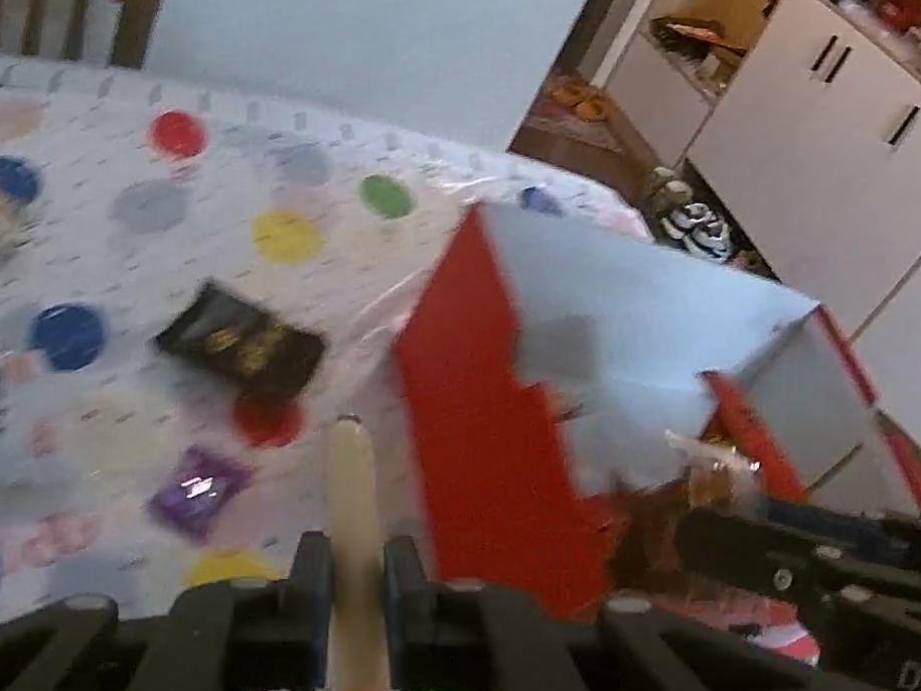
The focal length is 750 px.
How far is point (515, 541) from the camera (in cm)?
28.0
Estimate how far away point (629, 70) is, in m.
2.783
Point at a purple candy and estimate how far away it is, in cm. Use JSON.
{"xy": [206, 481], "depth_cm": 32.6}
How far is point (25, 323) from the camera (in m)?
0.350
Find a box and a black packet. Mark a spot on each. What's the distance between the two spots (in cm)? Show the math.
Box: pixel (554, 346), depth ~ 44.4 cm
Black packet: pixel (228, 336), depth ~ 35.9 cm
Difference in the image plane ~ 18.0 cm
Depth difference = 44.4 - 35.9 = 8.5 cm
Straight-line distance = sqrt(difference in the image plane**2 + depth difference**2) = sqrt(18.0**2 + 8.5**2) = 19.9 cm
